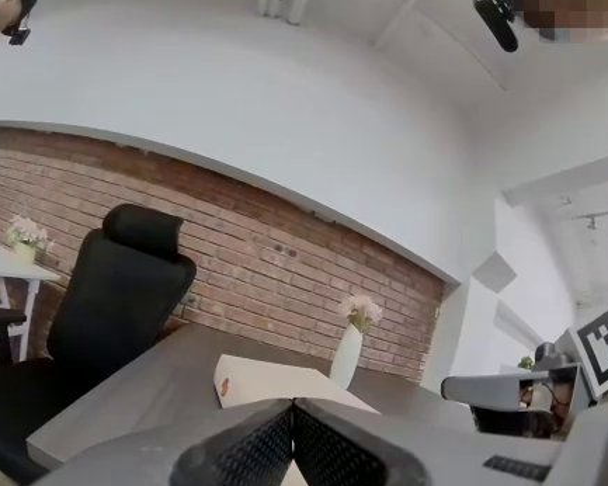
Looking at this photo, is pixel x=441, y=278 or the board @ x=263, y=382 farther from where the picture was taken?
pixel x=441, y=278
Find the depth of pixel x=367, y=302.
approximately 61.2 cm
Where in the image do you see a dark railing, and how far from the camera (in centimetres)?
dark railing not found
From the camera's point of view, is pixel x=273, y=360 or pixel x=125, y=142 farther away?
pixel x=125, y=142
